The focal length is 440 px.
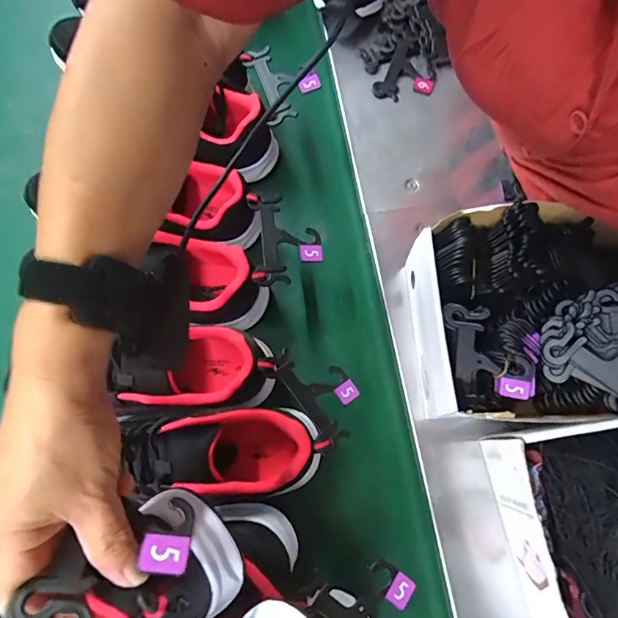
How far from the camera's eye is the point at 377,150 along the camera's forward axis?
21.28 inches

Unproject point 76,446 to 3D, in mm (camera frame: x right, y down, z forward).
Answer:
(-110, 65, 205)

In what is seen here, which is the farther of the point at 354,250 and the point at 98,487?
the point at 354,250

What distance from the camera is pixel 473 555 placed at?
0.47 m

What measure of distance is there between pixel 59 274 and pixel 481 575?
0.49 metres

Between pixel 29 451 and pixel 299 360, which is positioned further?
pixel 299 360

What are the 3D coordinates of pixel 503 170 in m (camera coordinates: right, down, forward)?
(0.236, -0.168, 0.532)

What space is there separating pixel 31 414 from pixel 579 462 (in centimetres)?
41.3

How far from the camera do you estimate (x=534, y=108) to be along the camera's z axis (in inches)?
9.77

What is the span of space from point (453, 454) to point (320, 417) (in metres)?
0.19

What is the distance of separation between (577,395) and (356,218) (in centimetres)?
30.8

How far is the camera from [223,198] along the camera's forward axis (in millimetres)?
519

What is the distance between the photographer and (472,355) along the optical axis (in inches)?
14.82

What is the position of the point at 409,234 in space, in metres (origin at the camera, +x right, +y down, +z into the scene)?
(0.119, -0.087, 0.513)

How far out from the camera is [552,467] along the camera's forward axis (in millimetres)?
382

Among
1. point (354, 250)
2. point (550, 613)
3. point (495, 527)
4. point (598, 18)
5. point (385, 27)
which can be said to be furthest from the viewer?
point (385, 27)

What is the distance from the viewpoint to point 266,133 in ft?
1.71

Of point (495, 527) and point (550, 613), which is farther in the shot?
point (495, 527)

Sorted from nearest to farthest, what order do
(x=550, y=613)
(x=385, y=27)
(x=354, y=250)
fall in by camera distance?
(x=550, y=613) → (x=354, y=250) → (x=385, y=27)

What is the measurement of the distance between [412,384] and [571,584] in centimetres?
20.7

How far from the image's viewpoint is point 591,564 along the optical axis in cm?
35.0

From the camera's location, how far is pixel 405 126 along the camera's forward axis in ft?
1.83

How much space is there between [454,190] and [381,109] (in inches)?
5.50
